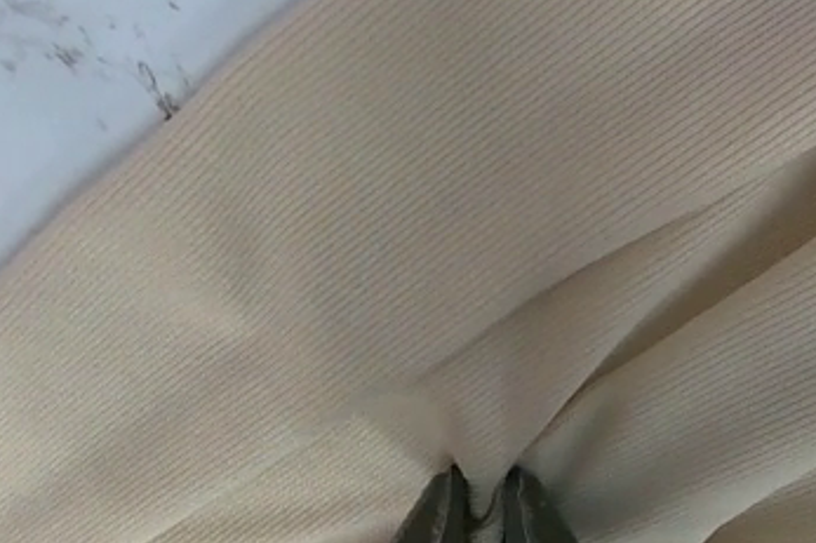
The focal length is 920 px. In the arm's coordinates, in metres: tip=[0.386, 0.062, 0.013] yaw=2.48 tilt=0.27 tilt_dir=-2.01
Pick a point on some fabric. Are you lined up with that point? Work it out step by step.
Fabric: pixel (765, 170)
Going straight down, the gripper lands at: (484, 495)
Offset right in the image: about 0.034 m
Offset up in the image: about 0.058 m
Image right, in the arm's axes = (cos(yaw), sin(yaw)) = (cos(2.48), sin(2.48)) = (-0.789, 0.614)
Image up, in the arm's axes = (-sin(yaw), cos(yaw)) = (-0.614, -0.789)
Move = offset right * image right + offset up * image up = 0.034 * (-0.789, 0.614) + 0.058 * (-0.614, -0.789) = (-0.062, -0.025) m
Goal = tip + move = (0.386, 0.062) + (-0.062, -0.025) = (0.324, 0.037) m
Distance to move = sqrt((-0.062)^2 + (-0.025)^2) = 0.067 m
Lined up (within 0.02 m)? 0.067 >= 0.02, so no
